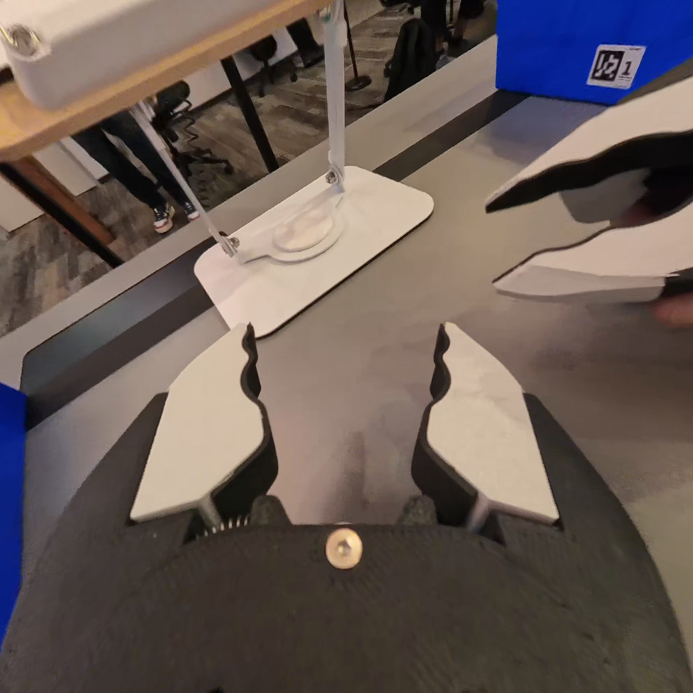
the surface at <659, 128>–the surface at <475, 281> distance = 12 cm
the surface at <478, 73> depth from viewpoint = 41 cm
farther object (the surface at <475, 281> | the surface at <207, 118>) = The surface at <207, 118>
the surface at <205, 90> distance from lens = 331 cm
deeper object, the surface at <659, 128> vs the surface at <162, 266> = The surface at <162, 266>
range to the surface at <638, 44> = 25 cm
